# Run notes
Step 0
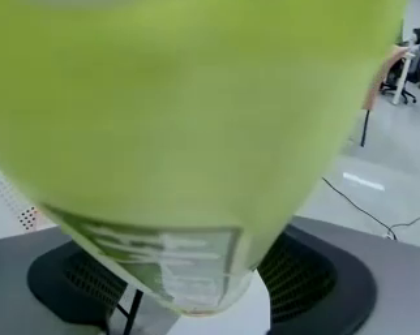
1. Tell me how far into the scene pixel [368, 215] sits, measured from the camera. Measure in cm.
approximately 100.7 cm
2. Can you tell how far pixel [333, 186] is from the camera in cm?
approximately 118.7 cm
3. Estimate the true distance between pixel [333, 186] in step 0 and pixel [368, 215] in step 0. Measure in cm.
approximately 28.1 cm
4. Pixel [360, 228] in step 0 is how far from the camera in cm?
approximately 95.4 cm
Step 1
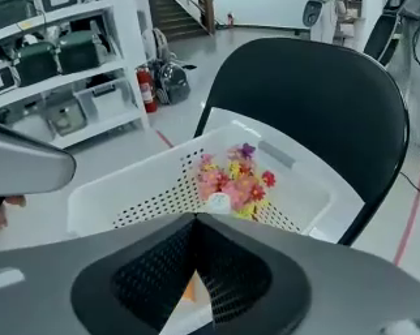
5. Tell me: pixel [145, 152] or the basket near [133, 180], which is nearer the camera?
the basket near [133, 180]
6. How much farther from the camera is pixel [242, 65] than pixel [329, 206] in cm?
approximately 15.6 cm
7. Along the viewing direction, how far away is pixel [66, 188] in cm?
approximately 117.9 cm
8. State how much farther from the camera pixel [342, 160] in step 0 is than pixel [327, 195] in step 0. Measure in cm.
approximately 22.6 cm
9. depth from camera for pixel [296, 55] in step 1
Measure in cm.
approximately 31.4 cm
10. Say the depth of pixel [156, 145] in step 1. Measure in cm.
approximately 143.2 cm
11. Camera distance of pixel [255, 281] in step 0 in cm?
approximately 41.7 cm
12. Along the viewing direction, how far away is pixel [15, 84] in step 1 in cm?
approximately 90.7 cm
